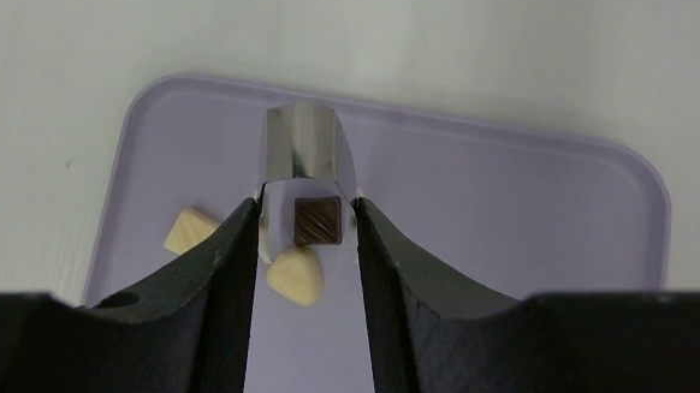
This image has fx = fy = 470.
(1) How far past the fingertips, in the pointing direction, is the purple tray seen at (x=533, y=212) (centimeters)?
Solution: Around 6.0cm.
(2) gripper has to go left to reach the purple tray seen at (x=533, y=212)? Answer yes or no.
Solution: No.
